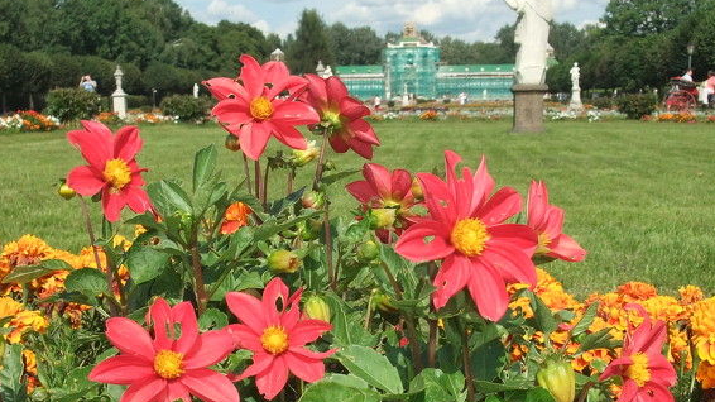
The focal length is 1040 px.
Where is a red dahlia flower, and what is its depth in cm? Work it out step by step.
Position in the image: (471, 238)
Opposite edges: (445, 153), (505, 310)
Span in the image = sqrt((505 - 445)**2 + (310 - 153)**2) = 168 px
Real span ~ 9.3 cm
Distance from the camera = focal length * real span / span in the image = 1040 * 9.3 / 168 = 57.6 cm
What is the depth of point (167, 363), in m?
0.571
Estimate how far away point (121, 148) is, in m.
0.673
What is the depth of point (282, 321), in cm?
60.5
